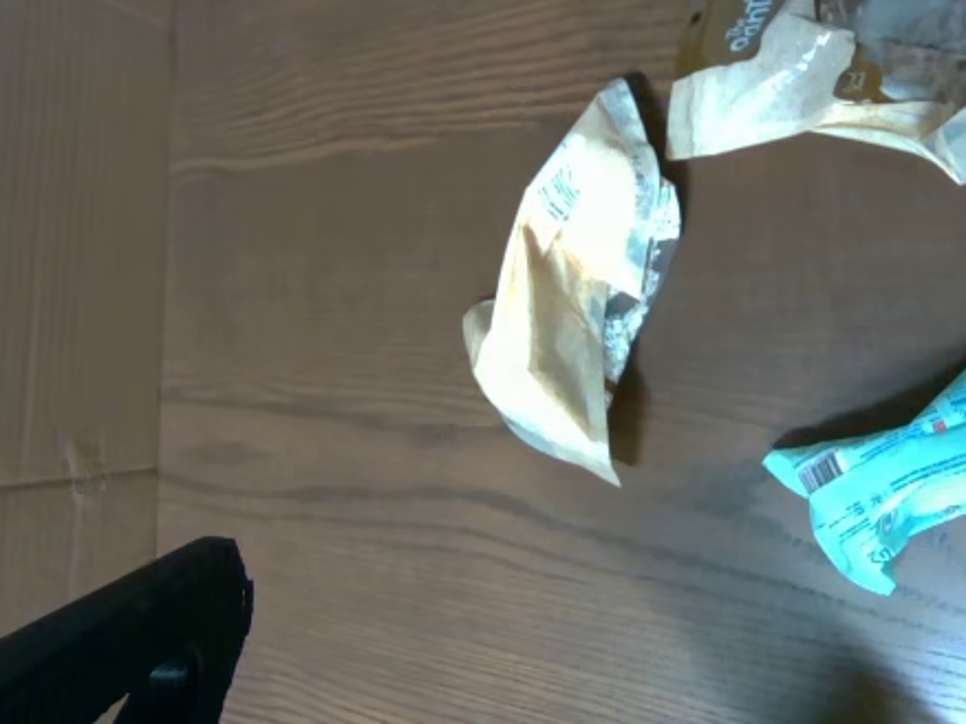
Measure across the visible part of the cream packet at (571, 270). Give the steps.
Real size: about 8.7 cm
Opposite edges: (506, 255), (656, 291)
Apparent size = sqrt((656 - 506)^2 + (291 - 255)^2) = 154 px
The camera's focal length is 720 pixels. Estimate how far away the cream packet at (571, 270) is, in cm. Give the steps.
Distance = focal length * real size / apparent size = 720 * 8.7 / 154 = 40.7 cm
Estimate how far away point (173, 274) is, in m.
0.611
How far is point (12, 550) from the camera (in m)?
0.526
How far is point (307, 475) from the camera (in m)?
0.527
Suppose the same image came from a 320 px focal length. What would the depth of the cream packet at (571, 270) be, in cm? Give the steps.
Distance = focal length * real size / apparent size = 320 * 8.7 / 154 = 18.1 cm
